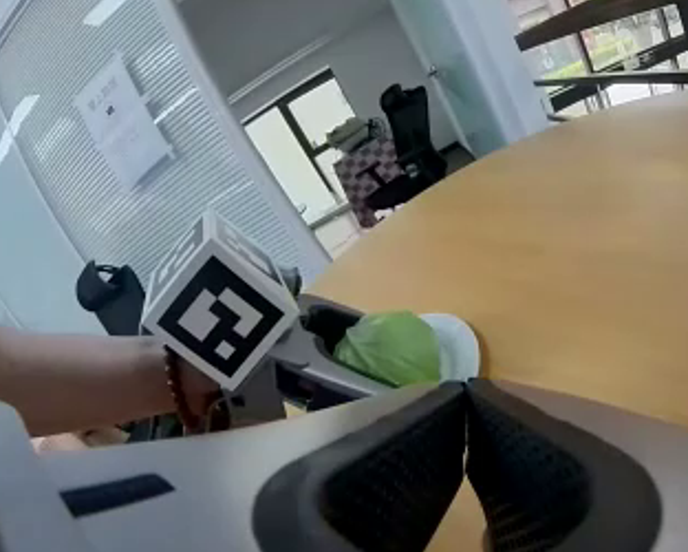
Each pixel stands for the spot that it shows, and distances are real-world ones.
Input: I'm wondering how far the spot at (554, 436) is from the spot at (287, 151). Answer in a sentence.
Output: I get 4.73 meters.
Input: Looking at this photo, is the spot at (316, 462) or the spot at (287, 151) farther from where the picture was taken? Answer in a sentence.
Output: The spot at (287, 151) is the more distant one.
Input: What distance separates the spot at (289, 124) from the camera? Tell me briefly.
Output: About 4.24 meters from the camera.
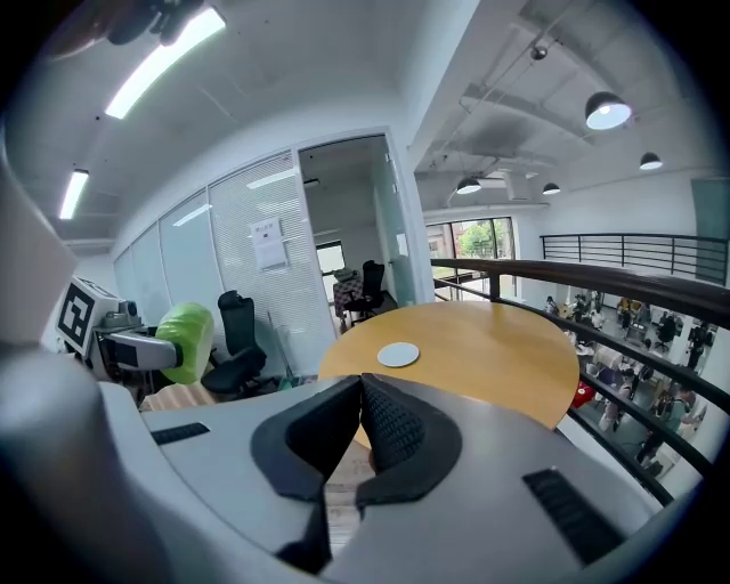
Input: I'm wondering how far the spot at (286, 202) is from the spot at (322, 179). Answer in a sentence.
Output: I get 2.81 meters.
Input: Looking at this photo, is the spot at (322, 179) or the spot at (286, 202) farther from where the picture was taken? Answer in a sentence.
Output: The spot at (322, 179) is the more distant one.
Input: What distance separates the spot at (268, 309) from the camera? Tell me briefly.
Output: About 1.60 meters from the camera.
